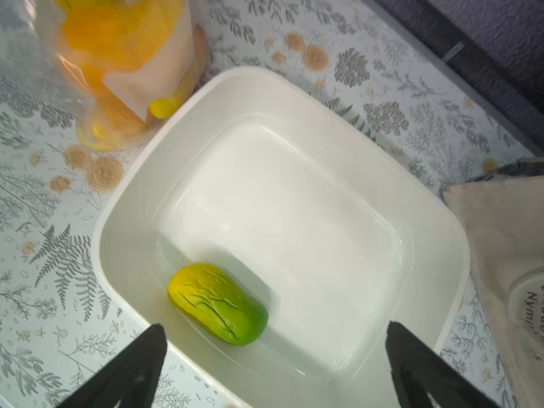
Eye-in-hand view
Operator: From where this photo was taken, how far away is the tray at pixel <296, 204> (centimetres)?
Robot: Roughly 33 cm from the viewpoint.
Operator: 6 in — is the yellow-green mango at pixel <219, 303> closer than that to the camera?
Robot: No
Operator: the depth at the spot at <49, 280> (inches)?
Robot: Roughly 11 in.
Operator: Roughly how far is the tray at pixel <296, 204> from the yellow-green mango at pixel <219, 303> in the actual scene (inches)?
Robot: Roughly 6 in.
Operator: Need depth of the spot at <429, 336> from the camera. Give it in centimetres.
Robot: About 25 cm.
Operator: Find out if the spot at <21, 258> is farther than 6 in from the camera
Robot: Yes
